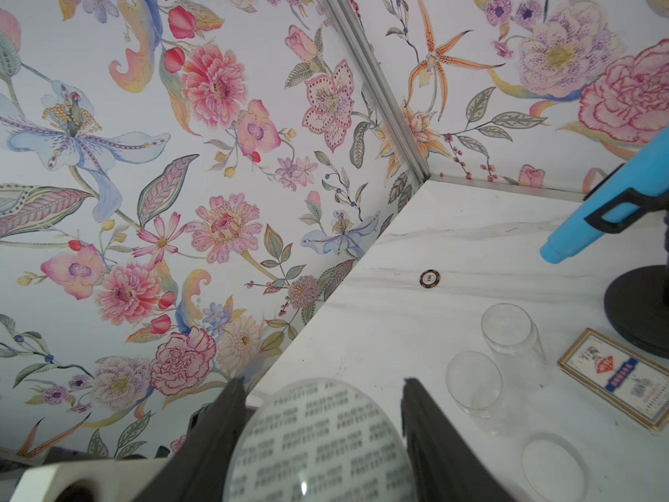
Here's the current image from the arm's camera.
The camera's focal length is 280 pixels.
distance the printed seal disc at pixel (318, 438) and the point at (193, 276)
A) 23.6 inches
B) 15.6 inches
A

What's the depth to the printed seal disc at pixel (318, 438)?
A) 6.9 inches
B) 3.1 inches
B

Which one is farther, camera-wise: the point at (397, 397) or the point at (167, 434)?
A) the point at (397, 397)
B) the point at (167, 434)
B

For this photo, is the point at (643, 141) or the point at (274, 300) closer to the camera?
A) the point at (274, 300)
B) the point at (643, 141)
B

The point at (582, 301) and the point at (408, 45): which of them is farther from the lens?
A) the point at (582, 301)
B) the point at (408, 45)
B

How far does the point at (193, 276) lie from the point of view of this shot?
A) 16.5 inches
B) 23.5 inches
B

